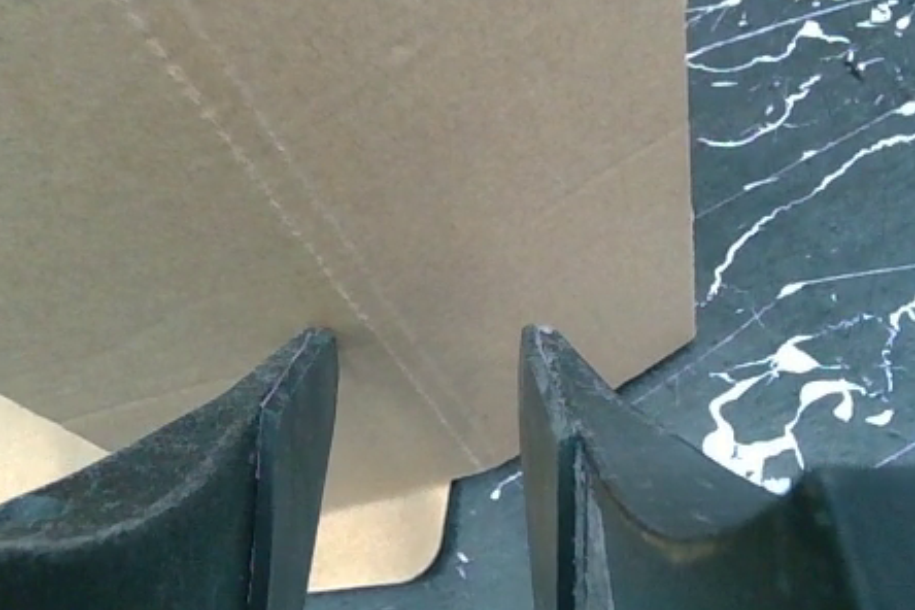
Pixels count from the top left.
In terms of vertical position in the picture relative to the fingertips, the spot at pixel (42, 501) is further down.
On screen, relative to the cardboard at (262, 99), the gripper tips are lower.
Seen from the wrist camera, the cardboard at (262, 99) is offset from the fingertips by 1.9cm left.
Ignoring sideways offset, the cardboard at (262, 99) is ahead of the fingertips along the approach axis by 0.6cm.
